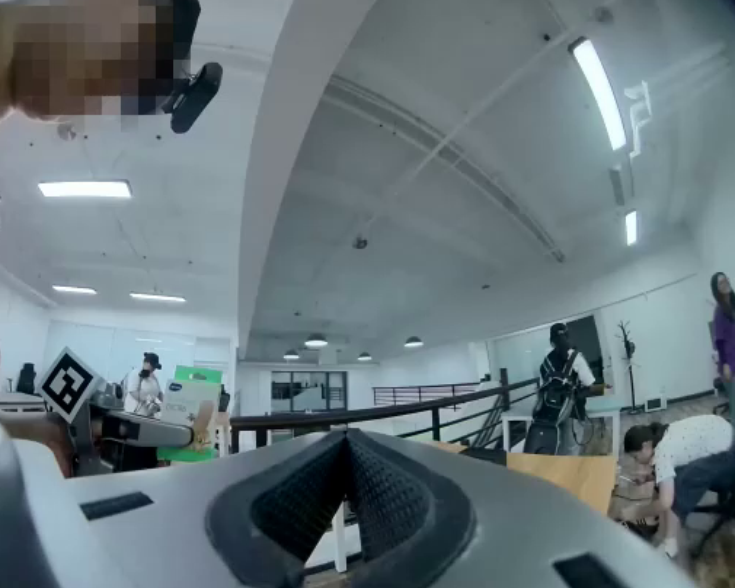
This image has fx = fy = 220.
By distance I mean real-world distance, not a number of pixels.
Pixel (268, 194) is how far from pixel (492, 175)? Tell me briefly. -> It comes to 2.67 m.
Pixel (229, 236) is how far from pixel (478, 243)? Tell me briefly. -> It comes to 4.52 m.
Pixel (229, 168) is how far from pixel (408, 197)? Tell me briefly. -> It comes to 2.35 m.
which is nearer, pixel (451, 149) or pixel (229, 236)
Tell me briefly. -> Closer: pixel (451, 149)
